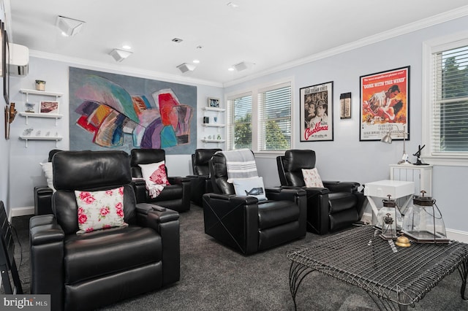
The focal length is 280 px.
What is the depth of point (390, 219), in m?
1.992
